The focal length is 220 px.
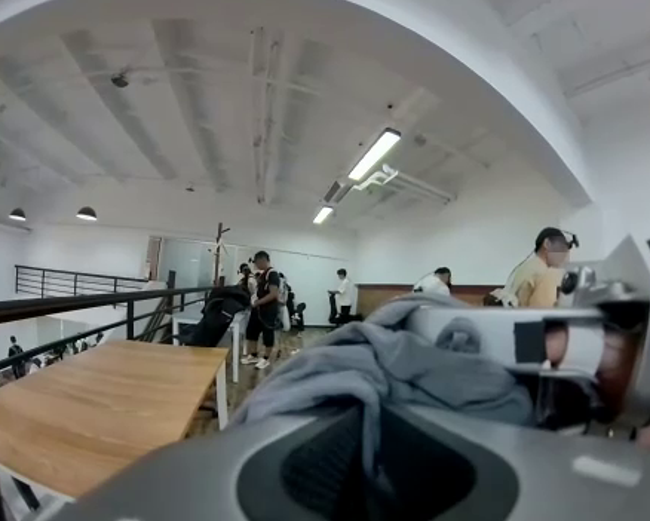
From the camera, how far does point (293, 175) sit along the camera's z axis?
15.195 feet

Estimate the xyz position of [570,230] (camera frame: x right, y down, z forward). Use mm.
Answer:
(2221, -362, 1328)

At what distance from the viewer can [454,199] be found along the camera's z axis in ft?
10.022

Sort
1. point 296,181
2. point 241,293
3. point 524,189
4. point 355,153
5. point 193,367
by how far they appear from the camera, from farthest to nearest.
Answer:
point 296,181 > point 355,153 > point 524,189 > point 241,293 > point 193,367

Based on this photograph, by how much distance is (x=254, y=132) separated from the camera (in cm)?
320.4

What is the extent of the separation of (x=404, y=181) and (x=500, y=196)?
1339mm

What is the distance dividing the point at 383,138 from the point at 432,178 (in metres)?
1.540

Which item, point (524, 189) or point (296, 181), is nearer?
point (524, 189)

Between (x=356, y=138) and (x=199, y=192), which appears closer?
(x=356, y=138)

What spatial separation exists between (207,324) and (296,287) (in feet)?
13.300

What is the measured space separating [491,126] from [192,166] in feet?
18.078

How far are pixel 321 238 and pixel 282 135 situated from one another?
2.801 metres

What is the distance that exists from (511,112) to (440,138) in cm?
192.0

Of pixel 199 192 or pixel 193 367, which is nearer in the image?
pixel 193 367

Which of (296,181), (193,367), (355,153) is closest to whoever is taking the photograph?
(193,367)

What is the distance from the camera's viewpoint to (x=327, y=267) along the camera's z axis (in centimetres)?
561.5

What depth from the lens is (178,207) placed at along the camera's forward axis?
5.176 metres

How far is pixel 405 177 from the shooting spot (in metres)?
2.871

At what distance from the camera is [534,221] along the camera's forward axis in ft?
5.714

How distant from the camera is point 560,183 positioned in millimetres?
1087

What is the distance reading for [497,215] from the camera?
225.3 cm

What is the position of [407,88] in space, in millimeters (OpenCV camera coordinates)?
(792, -1880, 2018)

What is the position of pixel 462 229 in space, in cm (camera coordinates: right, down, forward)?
(193.0, -49.1, 281.7)
